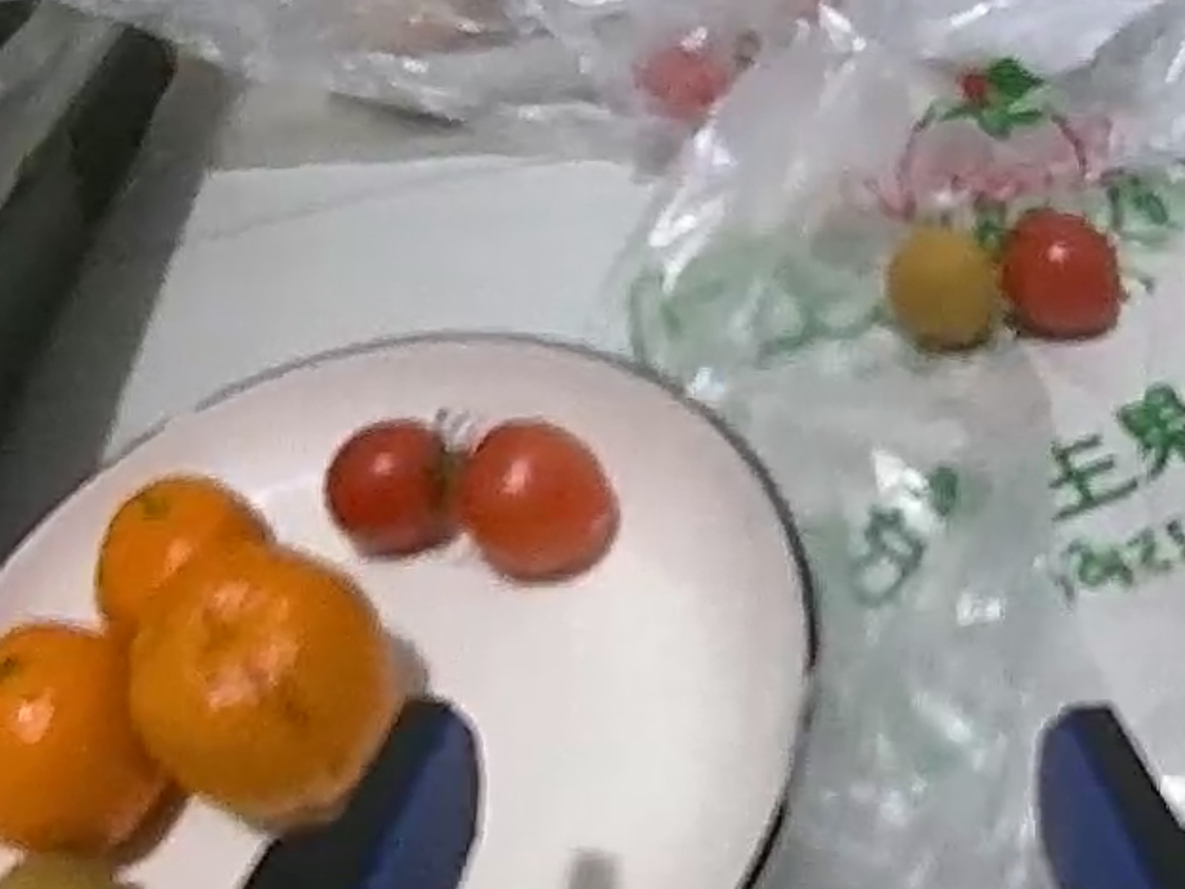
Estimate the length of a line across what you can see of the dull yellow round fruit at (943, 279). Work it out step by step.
True size ≈ 2.8 cm
Opposite edges: (943, 226), (943, 349)
Apparent size = 349 - 226 = 123 px
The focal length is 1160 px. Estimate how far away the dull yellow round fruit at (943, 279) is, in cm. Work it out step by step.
Distance = focal length × true size / apparent size = 1160 × 2.8 / 123 = 26.4 cm
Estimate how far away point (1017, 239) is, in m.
0.256
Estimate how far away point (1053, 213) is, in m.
0.257
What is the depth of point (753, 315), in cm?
26.0
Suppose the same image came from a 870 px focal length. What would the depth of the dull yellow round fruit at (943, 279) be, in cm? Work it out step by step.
Distance = focal length × true size / apparent size = 870 × 2.8 / 123 = 19.8 cm
